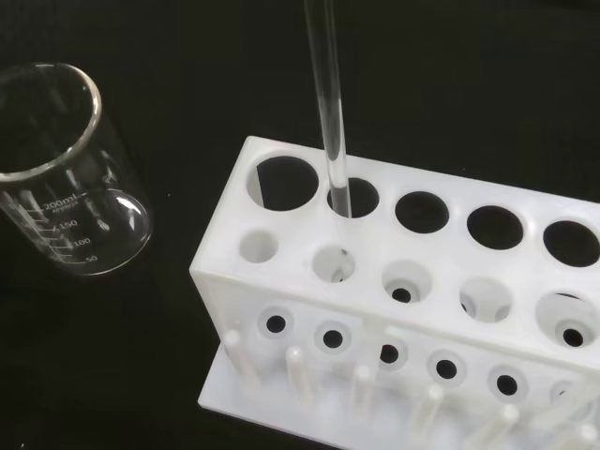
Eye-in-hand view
The depth of the point at (x=29, y=94) is 11.0 inches.
The depth of the point at (x=53, y=182) is 9.7 inches.
The depth of the point at (x=322, y=120) is 8.0 inches.
